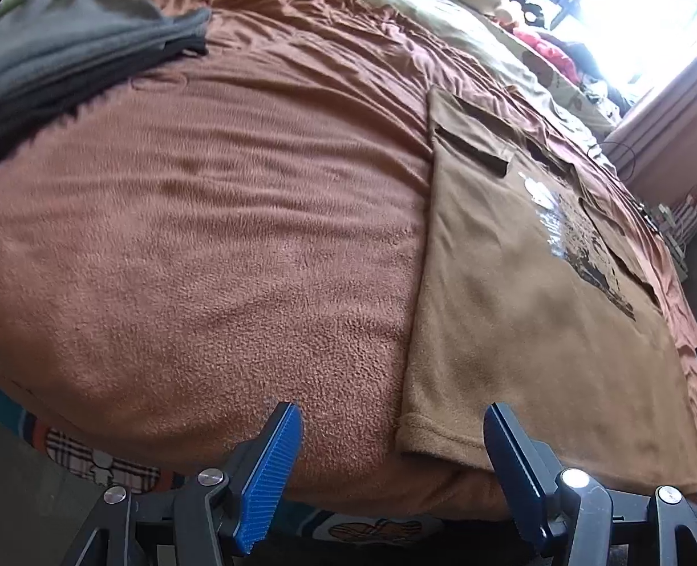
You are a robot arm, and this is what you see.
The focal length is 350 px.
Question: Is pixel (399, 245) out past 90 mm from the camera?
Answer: yep

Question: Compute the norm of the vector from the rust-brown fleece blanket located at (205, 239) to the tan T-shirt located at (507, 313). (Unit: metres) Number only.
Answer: 0.198

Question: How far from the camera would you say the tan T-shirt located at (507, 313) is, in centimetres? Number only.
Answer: 22.7

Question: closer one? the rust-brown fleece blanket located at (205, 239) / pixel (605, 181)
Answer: rust-brown fleece blanket located at (205, 239)

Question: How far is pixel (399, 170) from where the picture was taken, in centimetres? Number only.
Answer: 28.9

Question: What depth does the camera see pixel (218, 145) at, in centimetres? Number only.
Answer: 22.0

